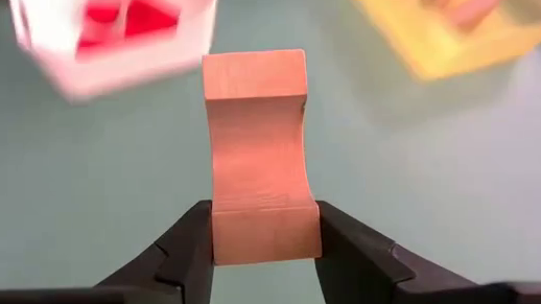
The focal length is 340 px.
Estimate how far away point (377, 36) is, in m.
0.426
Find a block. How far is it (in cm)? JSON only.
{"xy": [255, 82], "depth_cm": 10.1}
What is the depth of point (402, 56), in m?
0.412
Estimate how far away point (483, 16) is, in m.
0.452
